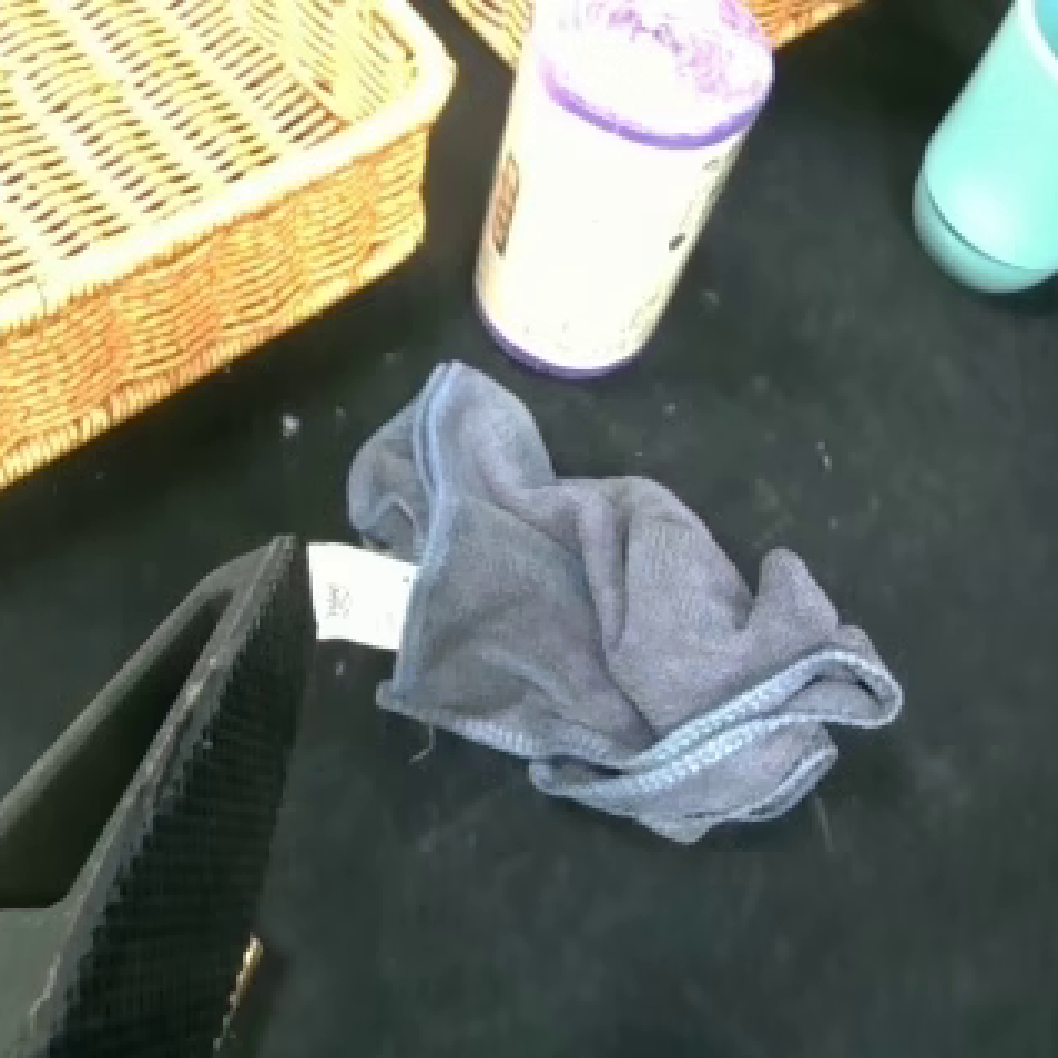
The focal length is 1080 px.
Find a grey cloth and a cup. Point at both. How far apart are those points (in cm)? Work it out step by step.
Grey cloth: pixel (600, 660), depth ≈ 28.3 cm
Cup: pixel (1029, 154), depth ≈ 36.1 cm
Offset in the image plane ≈ 21.9 cm
Depth offset = 36.1 - 28.3 = 7.8 cm
Total distance = √(offset in the image plane² + depth offset²) = √(21.9² + 7.8²) = 23.2 cm
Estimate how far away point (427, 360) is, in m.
0.35
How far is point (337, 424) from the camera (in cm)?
33.3
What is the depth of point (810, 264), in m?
0.41
